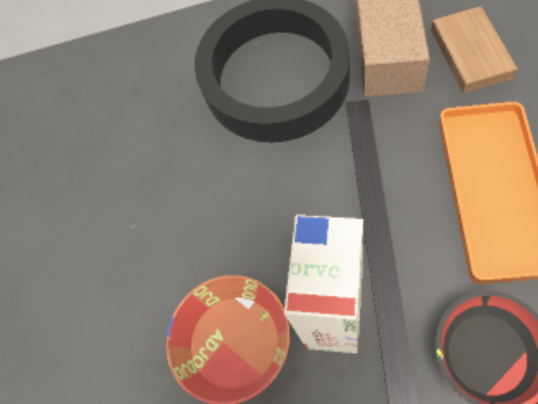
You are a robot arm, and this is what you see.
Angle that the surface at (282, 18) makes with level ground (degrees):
90
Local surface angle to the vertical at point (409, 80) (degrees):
0
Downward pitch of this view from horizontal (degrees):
66
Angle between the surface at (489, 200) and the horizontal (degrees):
0
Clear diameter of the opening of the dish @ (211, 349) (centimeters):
6.0
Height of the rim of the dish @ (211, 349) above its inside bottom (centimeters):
1.6
